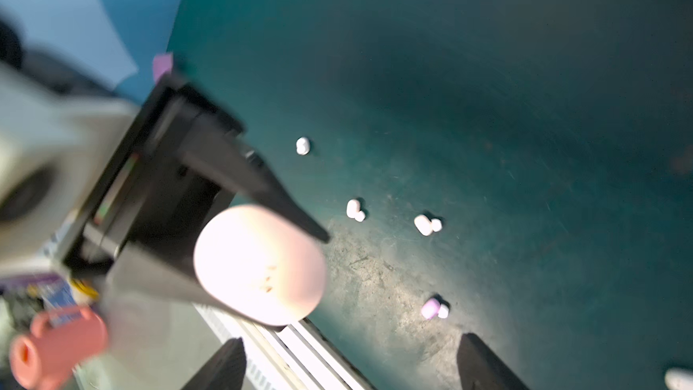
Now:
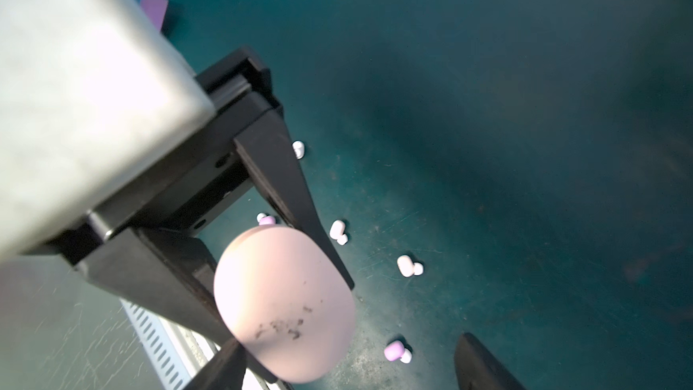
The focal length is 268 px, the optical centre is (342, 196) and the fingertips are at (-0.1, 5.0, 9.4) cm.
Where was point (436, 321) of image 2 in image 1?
[467, 271]
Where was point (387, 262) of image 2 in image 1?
[407, 226]
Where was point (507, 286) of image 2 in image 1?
[534, 218]
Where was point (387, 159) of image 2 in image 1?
[385, 128]
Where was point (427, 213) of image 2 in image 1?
[435, 167]
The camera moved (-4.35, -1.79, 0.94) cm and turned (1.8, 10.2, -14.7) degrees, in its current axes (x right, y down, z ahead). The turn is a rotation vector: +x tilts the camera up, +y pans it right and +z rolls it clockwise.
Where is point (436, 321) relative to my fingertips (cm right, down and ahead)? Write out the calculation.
In image 1: (467, 271)
Lens distortion: small
With the camera's turn undone = (467, 271) rotated by (-1.8, -10.2, 14.7) degrees = (392, 298)
Parallax in x = 392 - 436 = -44 px
Pixels from centre = 392 - 342 = 50 px
Depth = (focal length * move right - pixels from centre * move ahead) / parallax = (268 * (-4.35) - 50 * 0.94) / (-44) = (-1165.8 - 47) / (-44) = -1212.8 / (-44) = 27.6 cm
Right of the camera ~ 9.7 cm
Down from the camera ~ 12.1 cm
From the fingertips = (right, down, depth) - fingertips = (9.7, 12.1, 27.6) - (-0.1, 5.0, 9.4) = (9.8, 7.1, 18.2) cm
Would closing now pinch that exact spot? no
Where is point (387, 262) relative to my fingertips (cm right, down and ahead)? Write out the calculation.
In image 1: (407, 226)
Lens distortion: small
With the camera's turn undone = (407, 226) rotated by (-1.8, -10.2, 14.7) degrees = (348, 243)
Parallax in x = 348 - 387 = -39 px
Pixels from centre = 348 - 342 = 6 px
Depth = (focal length * move right - pixels from centre * move ahead) / parallax = (268 * (-4.35) - 6 * 0.94) / (-39) = (-1165.8 - 5.64) / (-39) = -1171.44 / (-39) = 30.0 cm
Right of the camera ~ 5.0 cm
Down from the camera ~ 6.9 cm
From the fingertips = (right, down, depth) - fingertips = (5.0, 6.9, 30.0) - (-0.1, 5.0, 9.4) = (5.1, 1.9, 20.6) cm
Would closing now pinch that exact spot? no
